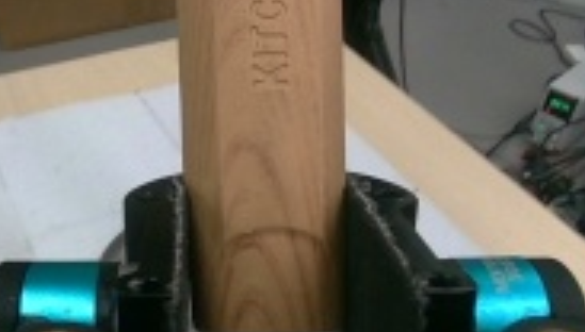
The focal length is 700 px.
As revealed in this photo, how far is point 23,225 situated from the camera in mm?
426

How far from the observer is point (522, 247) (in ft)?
1.563

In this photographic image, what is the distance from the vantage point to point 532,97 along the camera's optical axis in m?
1.925

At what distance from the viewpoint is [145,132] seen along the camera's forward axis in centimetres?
51.6

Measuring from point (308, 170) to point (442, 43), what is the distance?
6.857ft

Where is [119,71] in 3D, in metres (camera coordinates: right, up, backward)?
(-0.154, 0.084, -0.607)

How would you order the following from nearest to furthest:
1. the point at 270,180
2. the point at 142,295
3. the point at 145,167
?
1. the point at 142,295
2. the point at 270,180
3. the point at 145,167

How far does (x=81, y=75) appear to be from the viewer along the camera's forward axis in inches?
23.55

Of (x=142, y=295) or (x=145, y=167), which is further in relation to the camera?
(x=145, y=167)

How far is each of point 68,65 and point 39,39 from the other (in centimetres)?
134.3

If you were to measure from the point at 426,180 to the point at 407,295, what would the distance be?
1.509 feet

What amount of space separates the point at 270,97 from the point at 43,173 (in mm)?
412

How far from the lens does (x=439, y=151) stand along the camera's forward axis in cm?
56.0

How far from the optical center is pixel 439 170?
0.541 meters

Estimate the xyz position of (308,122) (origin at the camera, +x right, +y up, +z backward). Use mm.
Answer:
(2, 6, -93)

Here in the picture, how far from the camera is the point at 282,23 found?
91mm

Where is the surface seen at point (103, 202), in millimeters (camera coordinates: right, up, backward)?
(-126, -24, -450)

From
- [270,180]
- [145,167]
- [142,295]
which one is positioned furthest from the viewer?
[145,167]

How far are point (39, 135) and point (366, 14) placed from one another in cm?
105.8

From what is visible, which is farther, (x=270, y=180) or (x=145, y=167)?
(x=145, y=167)

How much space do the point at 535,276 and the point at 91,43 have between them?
1.925 meters

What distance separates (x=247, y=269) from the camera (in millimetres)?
94
